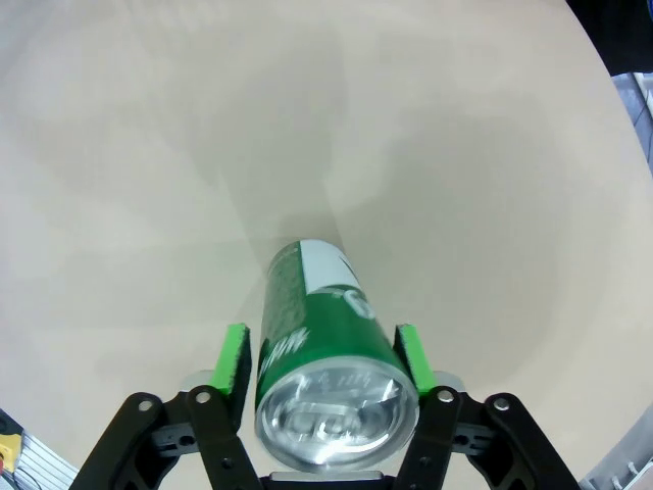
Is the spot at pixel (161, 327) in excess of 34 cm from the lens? no
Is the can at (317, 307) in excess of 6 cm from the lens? yes
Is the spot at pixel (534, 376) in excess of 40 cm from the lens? no
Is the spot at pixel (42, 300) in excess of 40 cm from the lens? no
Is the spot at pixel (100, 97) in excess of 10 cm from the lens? yes
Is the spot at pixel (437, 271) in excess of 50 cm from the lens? no
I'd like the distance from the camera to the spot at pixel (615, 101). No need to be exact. 22 cm
